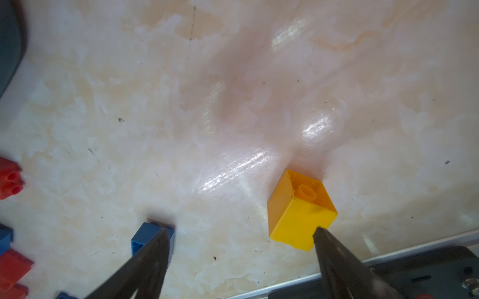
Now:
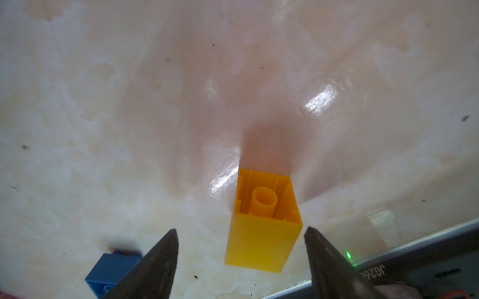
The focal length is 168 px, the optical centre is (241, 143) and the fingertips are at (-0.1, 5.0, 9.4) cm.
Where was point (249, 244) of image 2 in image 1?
[295, 223]
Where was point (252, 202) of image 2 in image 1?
[300, 193]
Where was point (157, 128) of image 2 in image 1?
[235, 128]
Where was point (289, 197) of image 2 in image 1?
[324, 195]
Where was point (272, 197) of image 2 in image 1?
[312, 193]
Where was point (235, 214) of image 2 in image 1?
[293, 198]
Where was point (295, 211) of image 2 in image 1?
[331, 205]
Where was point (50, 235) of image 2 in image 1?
[99, 198]
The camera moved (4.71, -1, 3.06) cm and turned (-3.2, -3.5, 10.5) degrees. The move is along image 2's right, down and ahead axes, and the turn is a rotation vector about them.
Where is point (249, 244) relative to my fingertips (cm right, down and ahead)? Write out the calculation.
Same point in image 1: (295, 223)
Lens distortion: small
With the camera's turn undone = (295, 223) rotated by (3.2, 3.5, -10.5) degrees = (318, 202)
Shift in x = 318 − 249 = 69 px
Pixels from centre = 318 − 241 = 77 px
Depth = (focal length × move right − pixels from centre × move ahead) / shift = (168 × 4.71 − 77 × 3.06) / 69 = (791.28 − 235.62) / 69 = 555.66 / 69 = 8.1 cm
Right of the camera ≈ 0.4 cm
Down from the camera ≈ 4.5 cm
Offset = (right, down, depth) − fingertips = (0.4, 4.5, 8.1) − (-0.1, 5.0, 9.4) = (0.5, -0.5, -1.3) cm
Between the fingers? maybe
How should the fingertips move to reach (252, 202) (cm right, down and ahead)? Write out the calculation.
Same point in image 1: (300, 193)
Lens distortion: small
With the camera's turn undone = (300, 193) rotated by (3.2, 3.5, -10.5) degrees = (318, 172)
Shift in x = 318 − 252 = 66 px
Pixels from centre = 318 − 241 = 77 px
Depth = (focal length × move right − pixels from centre × move ahead) / shift = (168 × 4.71 − 77 × 3.06) / 66 = (791.28 − 235.62) / 66 = 555.66 / 66 = 8.4 cm
Right of the camera ≈ 0.5 cm
Down from the camera ≈ 2.8 cm
Offset = (right, down, depth) − fingertips = (0.5, 2.8, 8.4) − (-0.1, 5.0, 9.4) = (0.6, -2.2, -1.0) cm
Between the fingers? no
